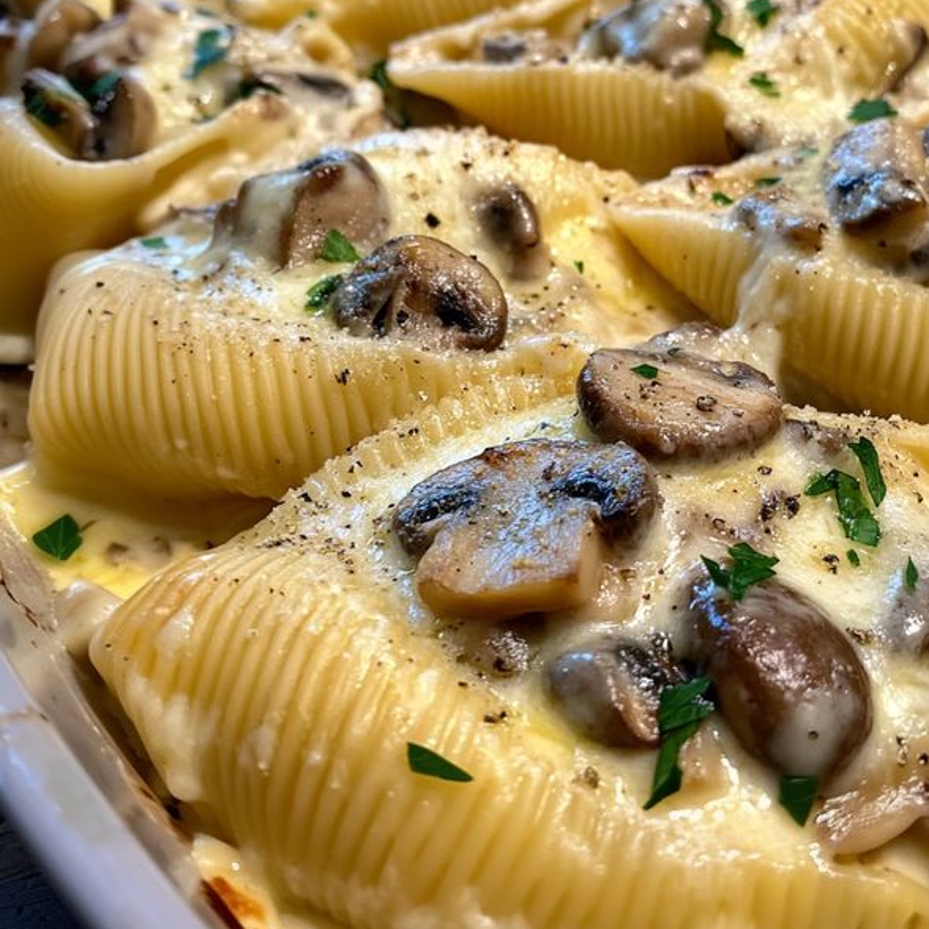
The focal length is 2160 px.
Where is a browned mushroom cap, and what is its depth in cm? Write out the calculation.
Location: (521, 526)
Opposite edges: (417, 567), (653, 481)
Span in pixels = sqrt((653 - 417)^2 + (567 - 481)^2) = 251 px
Physical span ≈ 2.0 cm
Distance from the camera = focal length * physical span / span in pixels = 2160 * 2.0 / 251 = 17.2 cm
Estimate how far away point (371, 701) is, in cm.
16.4
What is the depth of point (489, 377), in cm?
20.0
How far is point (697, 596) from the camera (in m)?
0.166
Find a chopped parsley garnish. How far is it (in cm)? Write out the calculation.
Location: (677, 734)
Opposite edges: (652, 808), (693, 679)
Span in pixels = sqrt((693 - 652)^2 + (808 - 679)^2) = 135 px
Physical span ≈ 1.0 cm
Distance from the camera = focal length * physical span / span in pixels = 2160 * 1.0 / 135 = 16.0 cm
